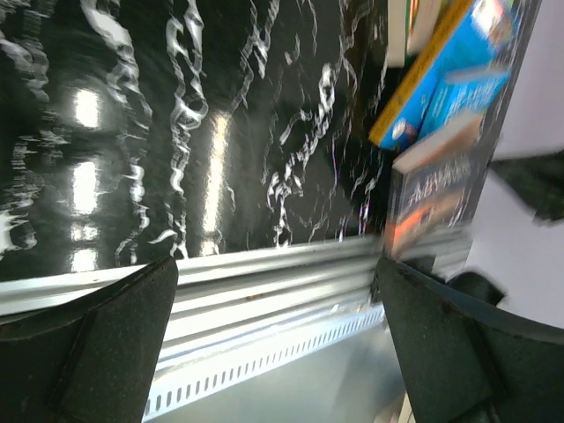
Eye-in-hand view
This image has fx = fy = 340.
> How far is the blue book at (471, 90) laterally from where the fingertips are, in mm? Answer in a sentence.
The left-right offset of the blue book at (471, 90) with respect to the end effector is 232 millimeters right.
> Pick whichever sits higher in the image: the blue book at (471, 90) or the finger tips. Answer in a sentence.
In the image, the blue book at (471, 90) appears higher than the finger tips.
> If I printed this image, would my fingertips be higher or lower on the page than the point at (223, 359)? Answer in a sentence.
The fingertips are higher in the image.
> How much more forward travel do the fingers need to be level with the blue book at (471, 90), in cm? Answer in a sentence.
The approach-axis offset between the TCP and the blue book at (471, 90) is 31.0 centimeters.
